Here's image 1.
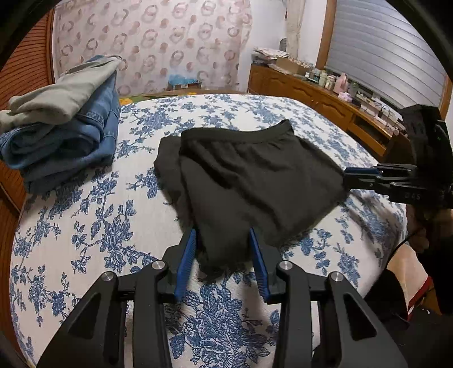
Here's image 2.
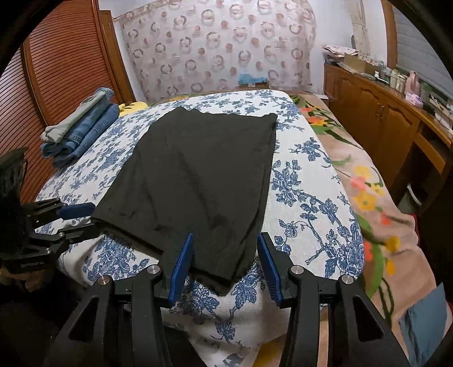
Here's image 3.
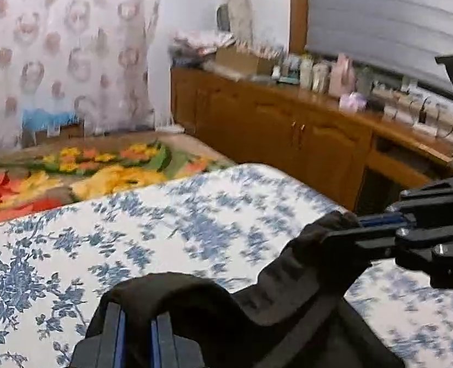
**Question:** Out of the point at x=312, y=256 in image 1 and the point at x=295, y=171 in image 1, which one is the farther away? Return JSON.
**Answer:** {"value": "point at x=295, y=171 in image 1"}

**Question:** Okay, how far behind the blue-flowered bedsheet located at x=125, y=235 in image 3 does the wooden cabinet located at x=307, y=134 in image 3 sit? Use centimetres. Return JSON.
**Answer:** {"value_cm": 115.3}

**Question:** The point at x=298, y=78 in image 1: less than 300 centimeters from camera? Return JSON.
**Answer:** {"value": true}

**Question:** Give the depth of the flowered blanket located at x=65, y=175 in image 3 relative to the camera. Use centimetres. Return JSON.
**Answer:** {"value_cm": 109.5}

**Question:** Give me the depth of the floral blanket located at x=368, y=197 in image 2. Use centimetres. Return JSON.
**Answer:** {"value_cm": 45.5}

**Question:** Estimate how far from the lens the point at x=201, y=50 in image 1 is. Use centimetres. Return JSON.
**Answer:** {"value_cm": 152.7}

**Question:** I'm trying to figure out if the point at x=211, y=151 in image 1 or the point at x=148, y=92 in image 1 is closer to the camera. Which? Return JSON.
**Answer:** {"value": "point at x=211, y=151 in image 1"}

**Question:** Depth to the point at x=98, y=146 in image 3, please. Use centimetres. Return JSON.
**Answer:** {"value_cm": 137.7}

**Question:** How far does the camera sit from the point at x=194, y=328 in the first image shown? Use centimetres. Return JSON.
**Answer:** {"value_cm": 8.7}

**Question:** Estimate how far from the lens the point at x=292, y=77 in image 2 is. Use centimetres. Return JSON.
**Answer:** {"value_cm": 168.6}

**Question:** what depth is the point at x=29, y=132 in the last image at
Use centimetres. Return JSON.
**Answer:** {"value_cm": 174.2}

